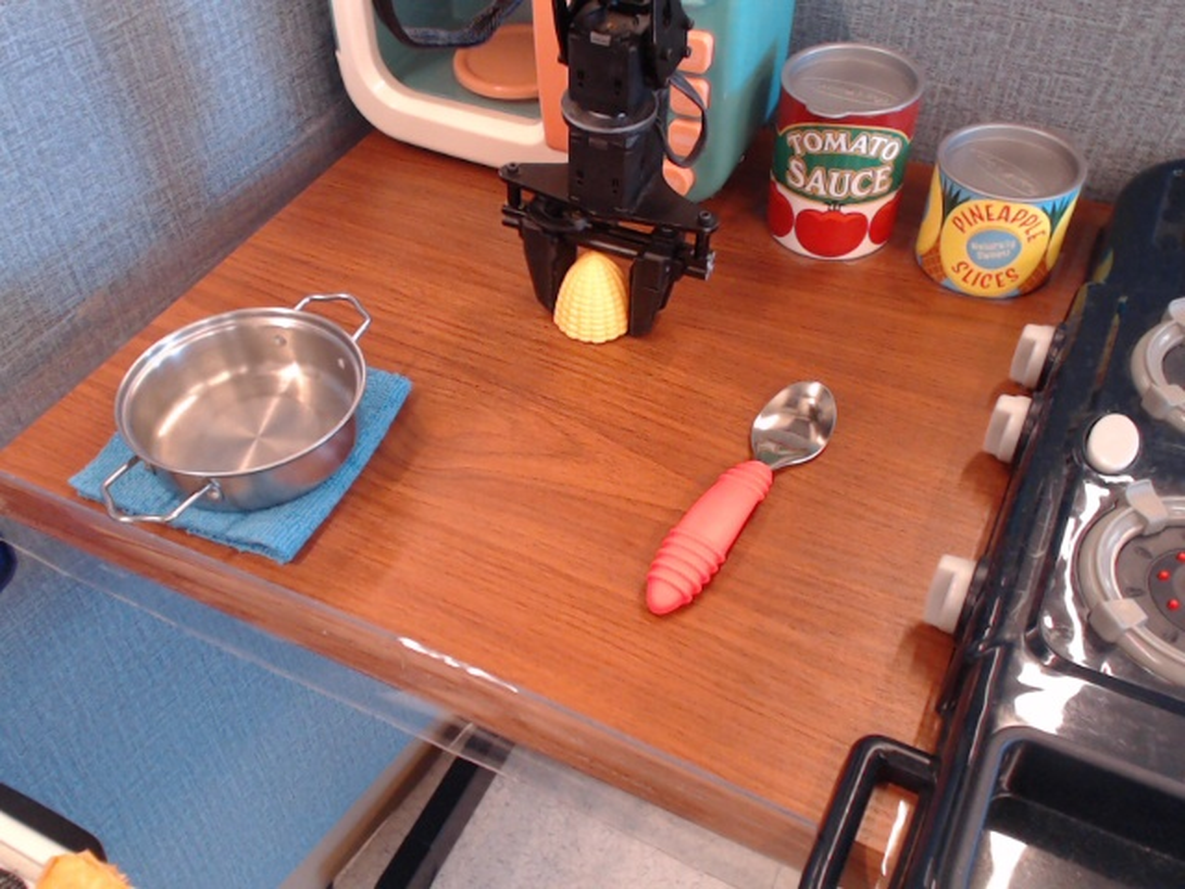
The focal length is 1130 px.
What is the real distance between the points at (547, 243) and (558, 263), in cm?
2.2
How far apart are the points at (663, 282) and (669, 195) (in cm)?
3.8
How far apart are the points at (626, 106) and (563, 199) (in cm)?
5.9
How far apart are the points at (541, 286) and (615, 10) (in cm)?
13.4
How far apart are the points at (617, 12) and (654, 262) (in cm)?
10.4
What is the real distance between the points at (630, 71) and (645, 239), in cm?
8.6
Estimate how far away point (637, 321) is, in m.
0.523
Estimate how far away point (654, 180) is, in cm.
50.4
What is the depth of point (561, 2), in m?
0.434
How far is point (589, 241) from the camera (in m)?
0.513
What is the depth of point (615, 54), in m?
0.435
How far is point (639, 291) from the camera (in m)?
0.509
